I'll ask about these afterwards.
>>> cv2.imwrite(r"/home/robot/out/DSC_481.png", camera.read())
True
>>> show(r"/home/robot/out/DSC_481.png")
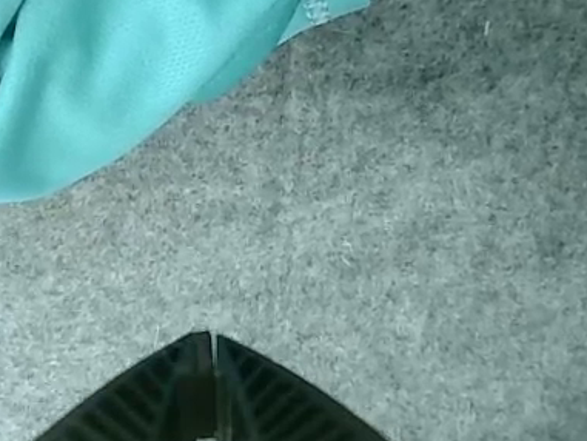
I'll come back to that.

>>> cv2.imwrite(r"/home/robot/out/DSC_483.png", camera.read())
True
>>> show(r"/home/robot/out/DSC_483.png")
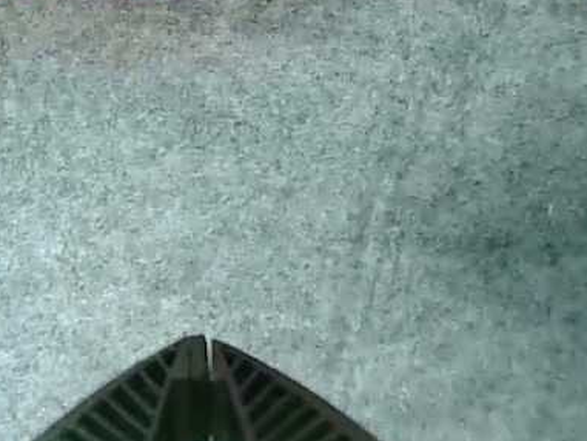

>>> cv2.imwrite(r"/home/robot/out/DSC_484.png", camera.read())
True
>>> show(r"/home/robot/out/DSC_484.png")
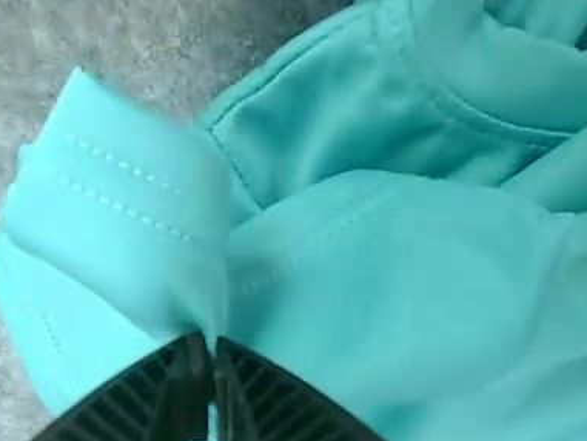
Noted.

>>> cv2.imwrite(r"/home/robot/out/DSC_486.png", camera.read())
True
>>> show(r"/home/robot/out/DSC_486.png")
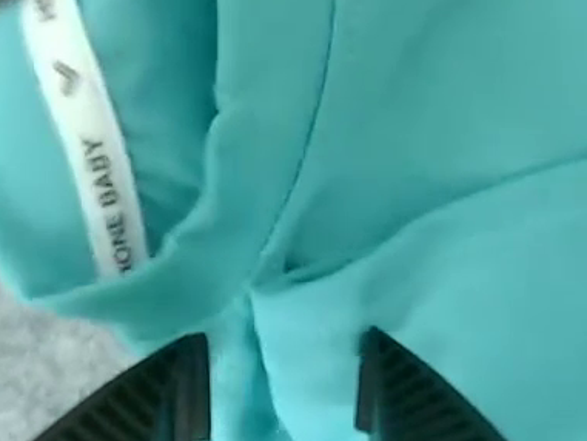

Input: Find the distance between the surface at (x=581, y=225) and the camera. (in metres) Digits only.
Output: 0.137
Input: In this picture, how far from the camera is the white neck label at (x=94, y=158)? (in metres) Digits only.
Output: 0.119
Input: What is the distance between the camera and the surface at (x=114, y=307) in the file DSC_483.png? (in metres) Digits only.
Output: 0.246
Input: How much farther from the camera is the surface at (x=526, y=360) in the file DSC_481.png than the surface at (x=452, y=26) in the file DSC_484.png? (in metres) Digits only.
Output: 0.058
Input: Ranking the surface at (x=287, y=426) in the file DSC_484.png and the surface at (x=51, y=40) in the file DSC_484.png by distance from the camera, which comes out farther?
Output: surface at (x=51, y=40) in the file DSC_484.png
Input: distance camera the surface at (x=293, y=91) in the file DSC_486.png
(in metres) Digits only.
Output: 0.118
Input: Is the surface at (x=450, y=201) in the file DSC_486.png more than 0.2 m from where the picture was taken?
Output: No.
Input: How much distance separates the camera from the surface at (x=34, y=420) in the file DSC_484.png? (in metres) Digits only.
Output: 0.230
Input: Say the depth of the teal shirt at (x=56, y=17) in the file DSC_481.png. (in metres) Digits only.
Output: 0.164
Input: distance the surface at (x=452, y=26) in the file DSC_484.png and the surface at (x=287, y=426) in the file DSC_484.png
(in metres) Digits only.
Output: 0.108
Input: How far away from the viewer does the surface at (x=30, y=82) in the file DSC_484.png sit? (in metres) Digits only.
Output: 0.202
